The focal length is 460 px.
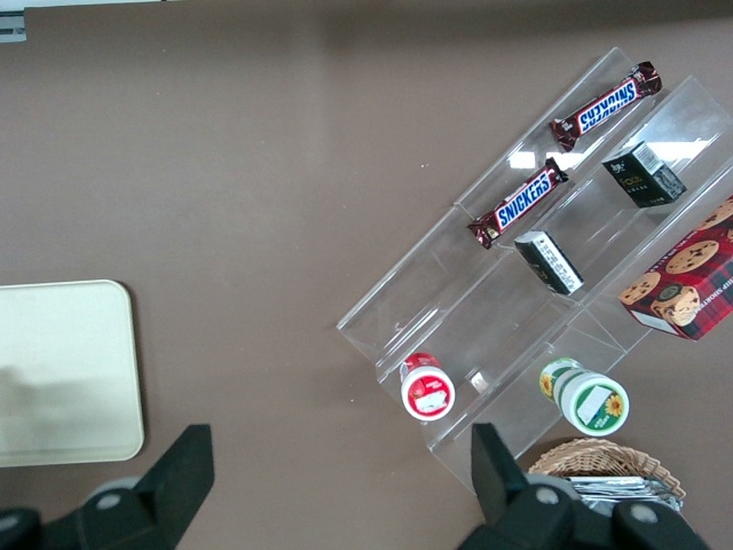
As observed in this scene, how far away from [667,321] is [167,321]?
57.0 centimetres

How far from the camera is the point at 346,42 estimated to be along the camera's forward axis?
587 millimetres

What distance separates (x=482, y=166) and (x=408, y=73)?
15.5cm

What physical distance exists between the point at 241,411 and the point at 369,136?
408mm

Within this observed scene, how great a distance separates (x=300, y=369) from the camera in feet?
2.021

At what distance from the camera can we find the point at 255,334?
2.007ft

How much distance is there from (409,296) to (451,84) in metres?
0.284

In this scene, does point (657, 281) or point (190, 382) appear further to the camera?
point (190, 382)

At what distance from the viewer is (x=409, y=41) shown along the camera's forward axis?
0.589 m

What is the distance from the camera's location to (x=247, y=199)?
0.598 metres

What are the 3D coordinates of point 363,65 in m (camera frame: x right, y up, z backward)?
(-0.013, 0.266, -0.590)

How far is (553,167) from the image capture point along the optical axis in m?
0.526

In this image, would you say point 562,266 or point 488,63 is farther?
point 488,63

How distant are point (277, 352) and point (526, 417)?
32.5cm

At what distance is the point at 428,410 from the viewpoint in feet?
1.397

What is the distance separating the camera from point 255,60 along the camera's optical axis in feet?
1.921

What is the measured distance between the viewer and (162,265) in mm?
602

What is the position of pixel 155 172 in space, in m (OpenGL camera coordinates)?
(-0.284, 0.129, -0.594)

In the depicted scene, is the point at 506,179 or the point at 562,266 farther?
the point at 506,179

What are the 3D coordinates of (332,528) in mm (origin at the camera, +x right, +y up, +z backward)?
(-57, -357, -634)

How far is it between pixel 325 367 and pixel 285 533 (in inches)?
9.48
